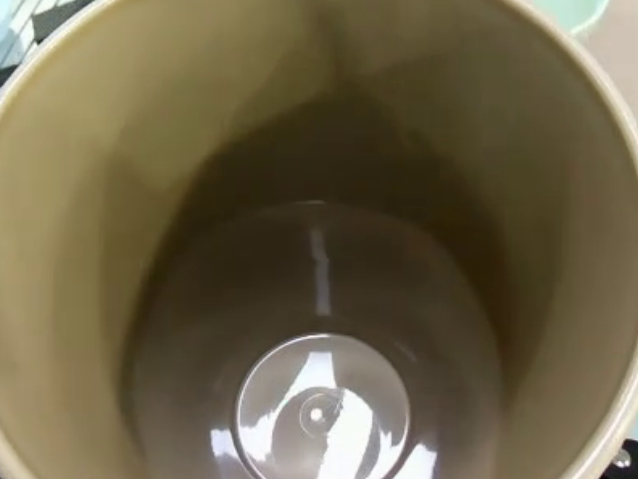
Let me know the depth of point [356, 323]. (Unit: cm) -> ~15.6 cm
Checking: how far is point [419, 291] from point [601, 271], in cm? -> ~6.3 cm
From where this photo was taken, how far away is point [316, 279], in cm? -> ~15.5 cm
point [84, 4] further from lens than point [403, 347] -> yes
Find the distance between point [316, 279] and point [403, 347]. (Unit: cm) -> ~2.9 cm
